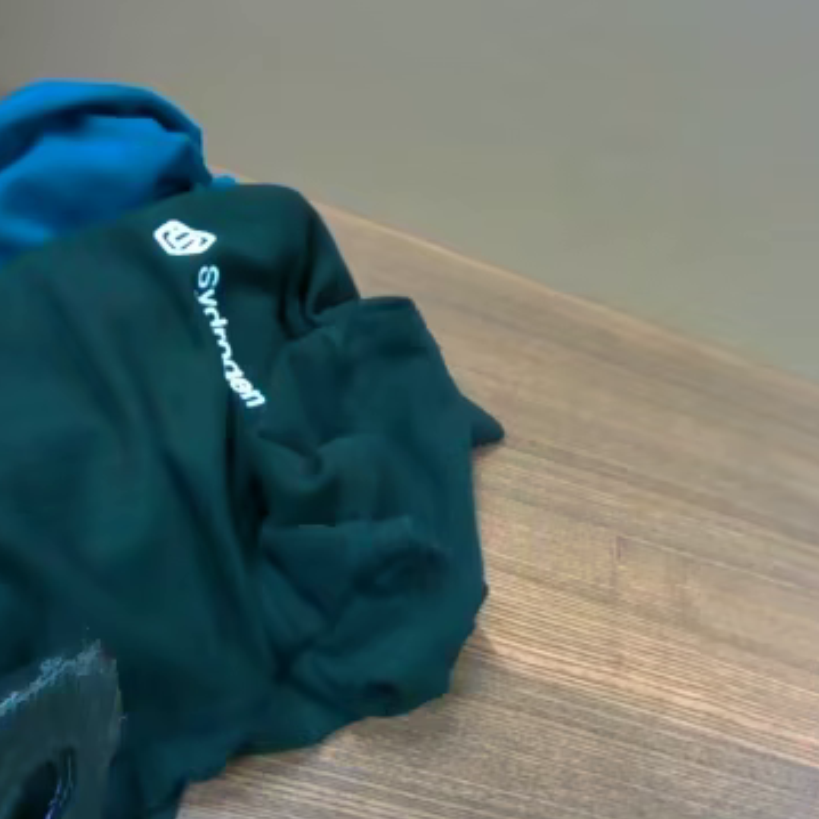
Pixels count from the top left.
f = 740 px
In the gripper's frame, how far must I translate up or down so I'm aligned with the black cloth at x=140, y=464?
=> Down 4.6 cm
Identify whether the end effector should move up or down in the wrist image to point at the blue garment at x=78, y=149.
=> Up
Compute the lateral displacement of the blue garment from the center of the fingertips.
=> Left 17.5 cm
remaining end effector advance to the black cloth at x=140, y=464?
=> 13.3 cm
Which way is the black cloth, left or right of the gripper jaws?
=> Left
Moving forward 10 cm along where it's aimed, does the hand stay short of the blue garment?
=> Yes
